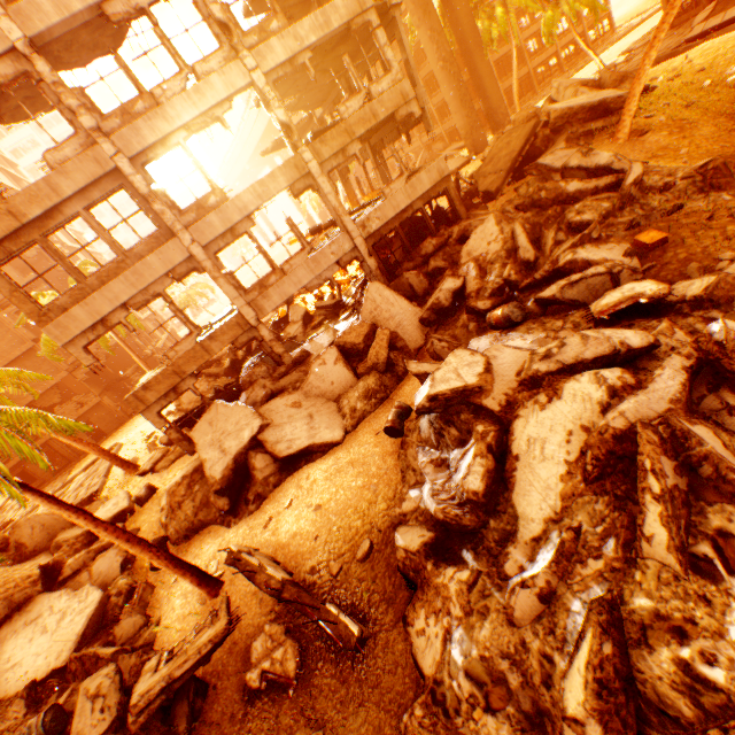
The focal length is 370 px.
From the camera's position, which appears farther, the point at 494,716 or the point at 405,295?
the point at 405,295

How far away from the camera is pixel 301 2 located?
16.4 m

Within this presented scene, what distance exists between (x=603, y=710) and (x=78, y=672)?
38.7ft

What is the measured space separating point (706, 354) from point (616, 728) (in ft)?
14.2

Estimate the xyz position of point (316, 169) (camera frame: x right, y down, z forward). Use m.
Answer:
(-1.81, -7.00, 12.99)

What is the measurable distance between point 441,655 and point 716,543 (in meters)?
3.80

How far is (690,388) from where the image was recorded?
493cm

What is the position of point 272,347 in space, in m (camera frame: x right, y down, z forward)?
(-3.55, -0.75, 13.78)

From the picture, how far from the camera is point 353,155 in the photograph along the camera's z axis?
44.6 ft

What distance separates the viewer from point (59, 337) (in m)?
11.1

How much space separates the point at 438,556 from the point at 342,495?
2.95 meters

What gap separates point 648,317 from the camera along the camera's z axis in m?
6.83

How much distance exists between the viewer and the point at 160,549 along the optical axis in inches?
337

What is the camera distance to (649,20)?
1624 inches

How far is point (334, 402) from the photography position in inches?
472

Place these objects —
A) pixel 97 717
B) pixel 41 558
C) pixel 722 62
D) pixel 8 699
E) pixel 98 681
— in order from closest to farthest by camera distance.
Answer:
1. pixel 97 717
2. pixel 98 681
3. pixel 8 699
4. pixel 41 558
5. pixel 722 62

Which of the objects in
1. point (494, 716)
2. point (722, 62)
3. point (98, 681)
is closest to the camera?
point (494, 716)

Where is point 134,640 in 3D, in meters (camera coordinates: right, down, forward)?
(-6.21, 7.28, 9.81)

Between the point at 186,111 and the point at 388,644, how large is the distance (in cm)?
1461

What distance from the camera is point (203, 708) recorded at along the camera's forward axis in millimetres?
7207

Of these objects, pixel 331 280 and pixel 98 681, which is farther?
pixel 331 280

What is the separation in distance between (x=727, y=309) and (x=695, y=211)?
4.42 meters

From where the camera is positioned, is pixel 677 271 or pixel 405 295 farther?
pixel 405 295
